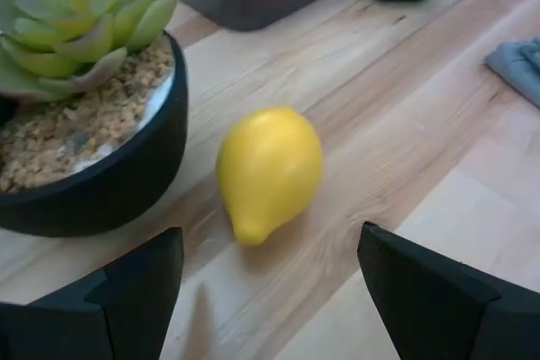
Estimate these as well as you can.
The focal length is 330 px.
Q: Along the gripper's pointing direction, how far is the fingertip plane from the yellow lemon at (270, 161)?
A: 0.7 in.
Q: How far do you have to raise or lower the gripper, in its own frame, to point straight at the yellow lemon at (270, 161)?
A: 0.9 in up.
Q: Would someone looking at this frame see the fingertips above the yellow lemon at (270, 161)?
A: No.
